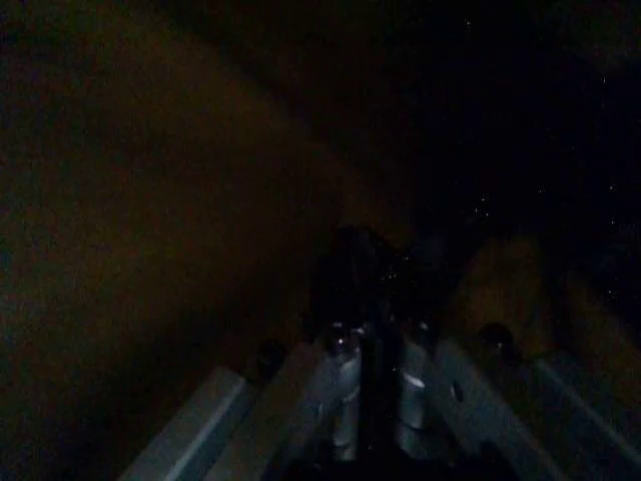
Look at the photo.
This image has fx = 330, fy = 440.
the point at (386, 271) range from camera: 4.6 inches
